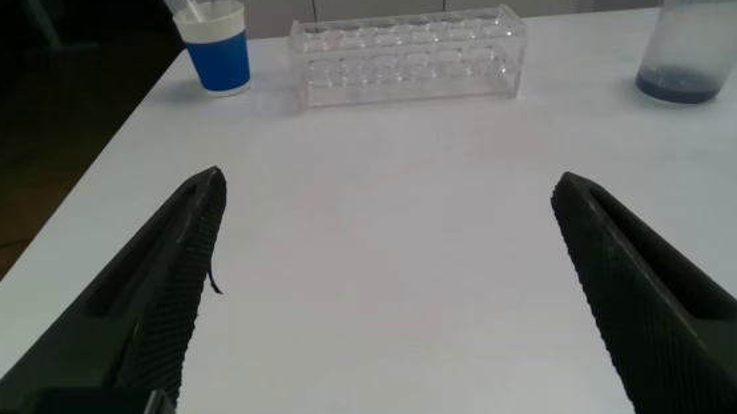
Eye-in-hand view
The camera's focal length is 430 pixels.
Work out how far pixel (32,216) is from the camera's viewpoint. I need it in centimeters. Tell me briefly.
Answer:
From the viewpoint of this photo, pixel (32,216) is 158.3 cm away.
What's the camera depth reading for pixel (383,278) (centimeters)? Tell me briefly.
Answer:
The distance from the camera to pixel (383,278) is 29.0 cm.
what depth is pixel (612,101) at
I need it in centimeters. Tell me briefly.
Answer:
The estimated depth of pixel (612,101) from the camera is 44.9 cm.
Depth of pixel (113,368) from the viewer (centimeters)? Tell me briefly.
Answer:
Pixel (113,368) is at a depth of 6.5 cm.
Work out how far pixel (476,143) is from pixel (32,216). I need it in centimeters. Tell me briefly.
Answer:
Measured point to point, pixel (476,143) and pixel (32,216) are 182.9 cm apart.
